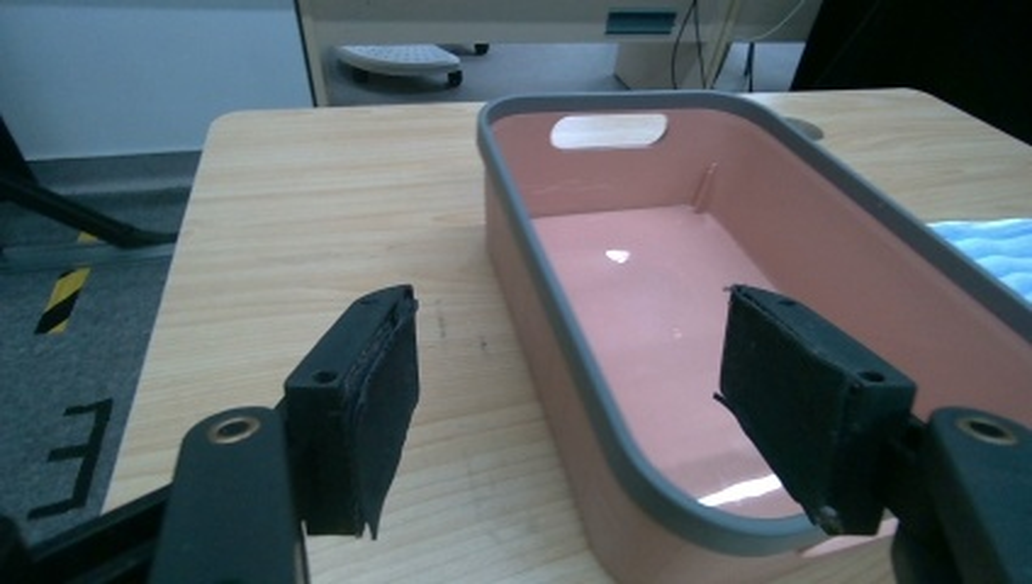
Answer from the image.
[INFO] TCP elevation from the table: 140 millimeters.
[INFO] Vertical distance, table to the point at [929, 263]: 79 millimeters.
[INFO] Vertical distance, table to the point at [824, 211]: 65 millimeters.
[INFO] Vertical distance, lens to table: 223 millimeters.
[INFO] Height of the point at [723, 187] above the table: 31 millimeters.
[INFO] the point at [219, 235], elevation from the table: 0 millimeters.
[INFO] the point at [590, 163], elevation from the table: 43 millimeters.
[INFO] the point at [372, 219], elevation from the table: 0 millimeters.
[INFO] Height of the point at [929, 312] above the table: 62 millimeters.
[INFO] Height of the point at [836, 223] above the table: 64 millimeters.
